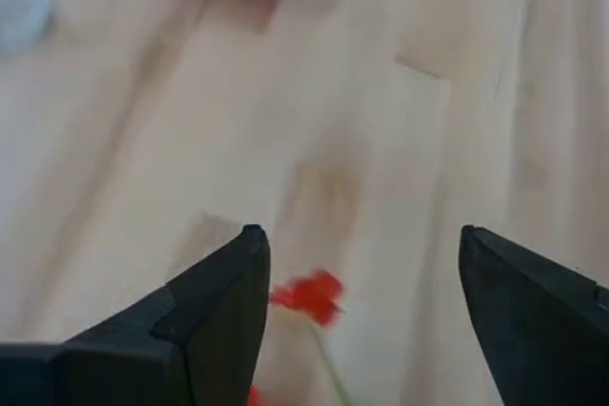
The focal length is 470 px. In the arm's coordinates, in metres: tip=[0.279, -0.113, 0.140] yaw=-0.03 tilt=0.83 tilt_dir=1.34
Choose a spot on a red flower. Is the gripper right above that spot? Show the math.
Red flower: pixel (308, 296)
Where the gripper would land: (283, 326)
Gap right in the image ≈ 0.014 m
Gap up in the image ≈ 0.015 m
Image right, in the arm's axes = (cos(yaw), sin(yaw)) = (cos(-0.03), sin(-0.03)) = (1.000, -0.030)
Image up, in the arm's axes = (-sin(yaw), cos(yaw)) = (0.030, 1.000)
Move = gap right · image right + gap up · image up = 0.014 · (1.000, -0.030) + 0.015 · (0.030, 1.000) = (0.014, 0.015) m
Goal = tip + move = (0.279, -0.113) + (0.014, 0.015) = (0.293, -0.098) m
Distance to move = √(0.014² + 0.015²) = 0.021 m
Lined up (within 0.02 m)? 0.021 ≥ 0.02, so no
